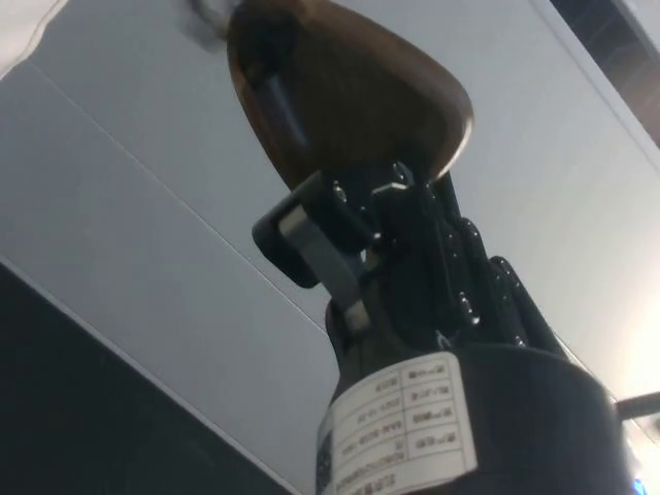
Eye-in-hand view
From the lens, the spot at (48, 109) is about 1.2 m away.
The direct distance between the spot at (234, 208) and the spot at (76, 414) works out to 0.5 m.
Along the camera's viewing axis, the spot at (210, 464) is 1.5 m out.
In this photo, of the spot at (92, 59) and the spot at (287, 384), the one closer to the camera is the spot at (92, 59).
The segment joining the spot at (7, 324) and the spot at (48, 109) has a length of 0.4 m.
